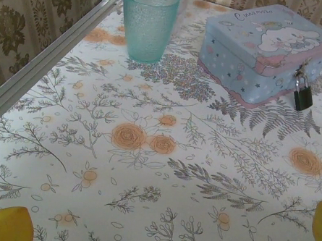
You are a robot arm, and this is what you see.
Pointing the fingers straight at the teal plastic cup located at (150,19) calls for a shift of 2.4 cm to the left and 2.4 cm up.
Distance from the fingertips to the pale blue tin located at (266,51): 32.2 cm.
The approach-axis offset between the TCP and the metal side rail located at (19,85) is 28.3 cm.
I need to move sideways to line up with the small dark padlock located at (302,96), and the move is 19.1 cm to the right.
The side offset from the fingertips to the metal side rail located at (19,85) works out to 19.8 cm to the left.
